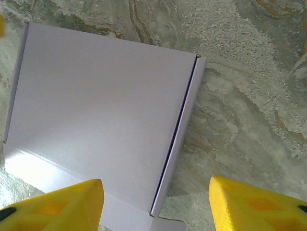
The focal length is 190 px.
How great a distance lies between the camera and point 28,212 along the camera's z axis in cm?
6.2

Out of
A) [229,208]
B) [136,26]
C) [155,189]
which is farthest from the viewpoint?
[136,26]

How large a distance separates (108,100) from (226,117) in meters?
0.114

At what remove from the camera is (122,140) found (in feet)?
0.561

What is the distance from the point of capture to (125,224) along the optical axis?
0.577 feet

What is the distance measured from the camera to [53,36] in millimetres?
196

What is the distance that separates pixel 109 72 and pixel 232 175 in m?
0.153

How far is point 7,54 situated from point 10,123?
0.404ft

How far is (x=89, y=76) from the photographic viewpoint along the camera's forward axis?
182mm

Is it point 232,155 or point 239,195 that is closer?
point 239,195

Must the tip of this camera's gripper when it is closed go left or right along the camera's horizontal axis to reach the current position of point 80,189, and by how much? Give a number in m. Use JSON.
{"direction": "left", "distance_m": 0.033}

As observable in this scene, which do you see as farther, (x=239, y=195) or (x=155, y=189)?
(x=155, y=189)

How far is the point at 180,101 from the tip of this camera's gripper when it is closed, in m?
0.079

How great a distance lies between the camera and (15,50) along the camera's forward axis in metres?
0.266

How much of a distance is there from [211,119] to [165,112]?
0.055 metres

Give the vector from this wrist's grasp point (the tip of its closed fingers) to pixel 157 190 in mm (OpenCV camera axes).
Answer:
(2, 29, 68)

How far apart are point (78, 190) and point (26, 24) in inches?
8.40

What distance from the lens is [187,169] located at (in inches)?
7.59

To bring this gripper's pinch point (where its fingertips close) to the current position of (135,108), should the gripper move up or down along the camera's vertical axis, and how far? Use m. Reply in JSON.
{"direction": "up", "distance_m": 0.042}

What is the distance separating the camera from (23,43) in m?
0.206

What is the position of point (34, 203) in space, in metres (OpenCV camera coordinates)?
(-0.044, 0.032, 0.068)

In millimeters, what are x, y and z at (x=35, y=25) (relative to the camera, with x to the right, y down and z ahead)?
(-130, -98, 203)

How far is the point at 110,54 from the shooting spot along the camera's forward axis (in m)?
0.175

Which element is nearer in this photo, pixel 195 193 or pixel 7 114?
pixel 195 193

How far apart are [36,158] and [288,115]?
0.842ft

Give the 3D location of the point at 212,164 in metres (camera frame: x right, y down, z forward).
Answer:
(0.058, 0.048, 0.185)

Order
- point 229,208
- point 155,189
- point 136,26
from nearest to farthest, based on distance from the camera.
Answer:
1. point 229,208
2. point 155,189
3. point 136,26
